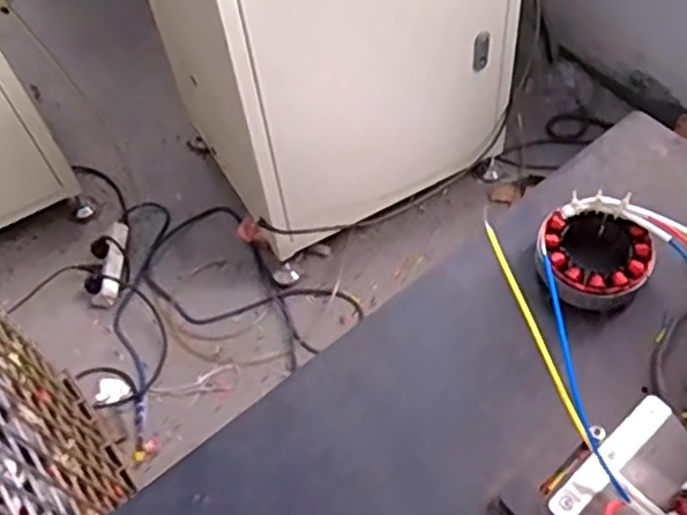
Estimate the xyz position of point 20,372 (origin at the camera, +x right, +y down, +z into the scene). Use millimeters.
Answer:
(-437, 153, 1080)

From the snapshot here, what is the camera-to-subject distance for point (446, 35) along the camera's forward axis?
1.240 meters

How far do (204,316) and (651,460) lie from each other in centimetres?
115.8

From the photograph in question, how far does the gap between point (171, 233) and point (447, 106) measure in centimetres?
66.0

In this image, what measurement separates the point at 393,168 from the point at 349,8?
379 millimetres

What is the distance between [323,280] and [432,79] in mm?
477

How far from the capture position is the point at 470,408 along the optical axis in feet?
1.769

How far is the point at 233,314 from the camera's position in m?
1.503

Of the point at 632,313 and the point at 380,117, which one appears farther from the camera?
the point at 380,117

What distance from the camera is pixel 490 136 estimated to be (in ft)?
4.827

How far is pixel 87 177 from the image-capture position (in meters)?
1.701

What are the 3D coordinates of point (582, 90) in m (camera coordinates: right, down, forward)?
(0.557, -0.388, 1.656)

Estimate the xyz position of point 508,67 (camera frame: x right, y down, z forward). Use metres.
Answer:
(0.310, -0.356, 1.344)

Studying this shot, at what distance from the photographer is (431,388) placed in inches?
21.63

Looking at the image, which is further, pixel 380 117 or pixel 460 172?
pixel 460 172

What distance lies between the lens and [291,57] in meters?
1.121

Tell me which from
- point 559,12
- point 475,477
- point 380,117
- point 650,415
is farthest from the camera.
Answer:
point 559,12

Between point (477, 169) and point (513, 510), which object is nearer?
point (513, 510)

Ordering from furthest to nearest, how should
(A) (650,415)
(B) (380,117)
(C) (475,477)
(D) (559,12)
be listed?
(D) (559,12) > (B) (380,117) > (C) (475,477) > (A) (650,415)

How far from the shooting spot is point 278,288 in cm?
150.8

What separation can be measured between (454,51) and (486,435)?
898 millimetres

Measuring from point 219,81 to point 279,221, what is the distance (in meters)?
0.345

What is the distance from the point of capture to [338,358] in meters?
0.561
